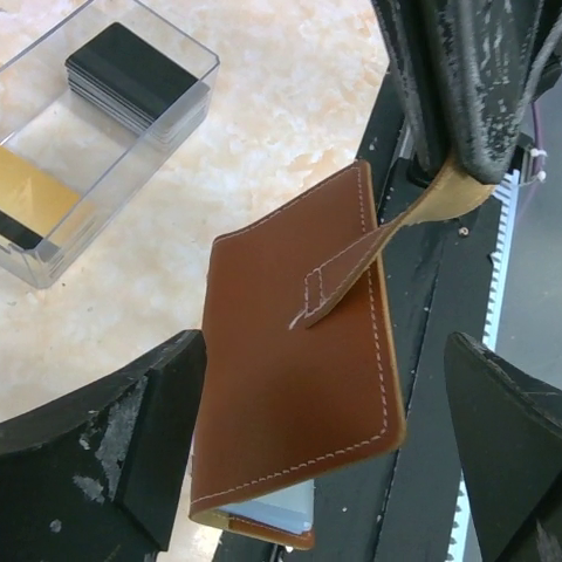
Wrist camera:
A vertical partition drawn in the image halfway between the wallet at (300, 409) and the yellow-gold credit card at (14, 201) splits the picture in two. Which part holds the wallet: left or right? Right.
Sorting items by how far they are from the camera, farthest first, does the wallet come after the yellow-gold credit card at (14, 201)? Yes.
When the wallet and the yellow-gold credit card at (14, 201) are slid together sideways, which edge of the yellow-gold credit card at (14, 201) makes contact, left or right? Right.
